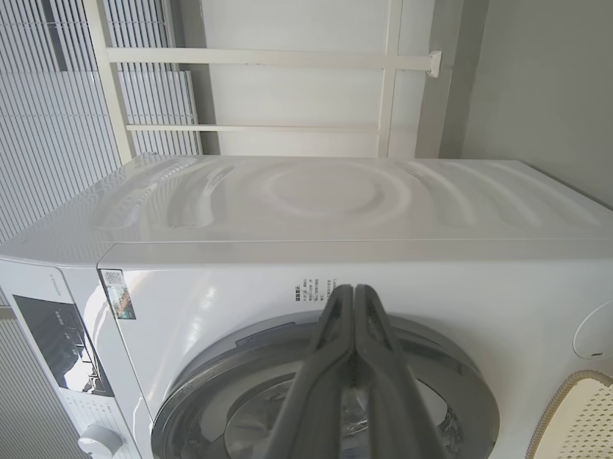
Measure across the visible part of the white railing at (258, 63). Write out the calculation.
Actual size ≈ 91.5 cm
Edges: (98, 68), (439, 59)
Size in the image = √((439 - 98)² + (68 - 59)²) = 341 px
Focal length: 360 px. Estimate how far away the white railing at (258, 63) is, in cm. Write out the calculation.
Depth = focal length · actual size / size in the image = 360 · 91.5 / 341 = 96.6 cm
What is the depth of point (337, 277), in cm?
38.1
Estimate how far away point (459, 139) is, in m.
1.02
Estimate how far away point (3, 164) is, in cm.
114.6
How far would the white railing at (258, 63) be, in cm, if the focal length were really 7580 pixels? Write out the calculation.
Depth = focal length · actual size / size in the image = 7580 · 91.5 / 341 = 2033.9 cm
